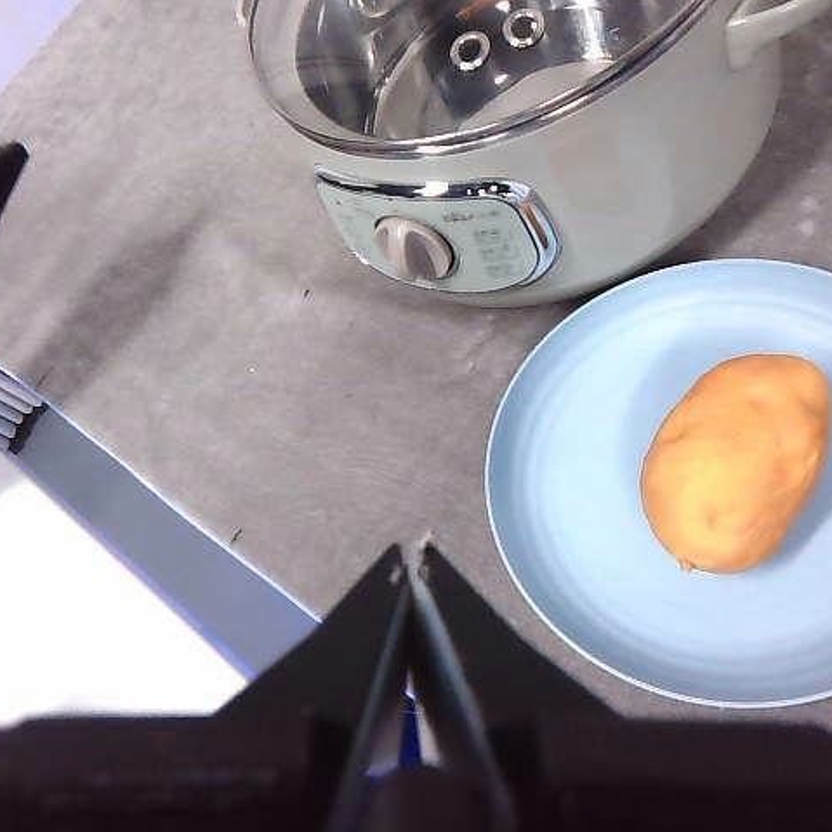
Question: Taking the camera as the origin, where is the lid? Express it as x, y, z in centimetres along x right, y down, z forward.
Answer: (-2.2, -19.3, 45.0)

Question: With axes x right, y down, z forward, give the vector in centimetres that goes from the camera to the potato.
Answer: (12.1, 1.7, 29.3)

